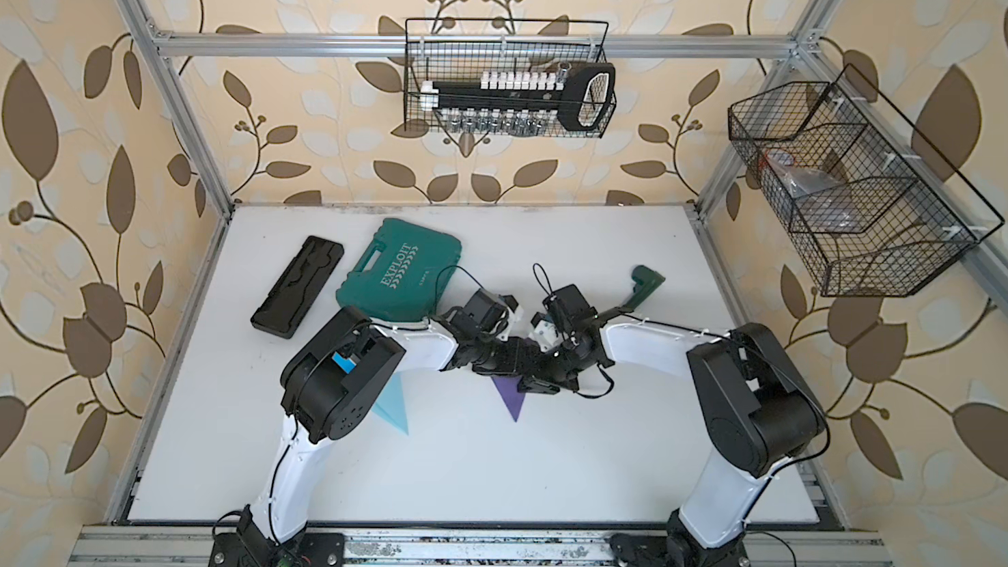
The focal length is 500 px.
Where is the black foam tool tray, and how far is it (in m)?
(288, 303), 1.035 m
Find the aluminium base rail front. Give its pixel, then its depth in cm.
(837, 561), 75.5 cm
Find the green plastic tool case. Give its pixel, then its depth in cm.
(401, 271), 104.3 cm
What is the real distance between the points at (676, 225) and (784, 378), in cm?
76.1
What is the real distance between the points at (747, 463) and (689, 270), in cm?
68.4
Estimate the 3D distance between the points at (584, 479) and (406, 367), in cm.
43.7
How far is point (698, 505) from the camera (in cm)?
62.0
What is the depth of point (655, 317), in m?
1.02
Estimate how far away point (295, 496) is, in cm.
60.1
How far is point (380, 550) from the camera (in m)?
0.76
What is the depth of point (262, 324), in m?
1.00
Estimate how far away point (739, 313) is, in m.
1.07
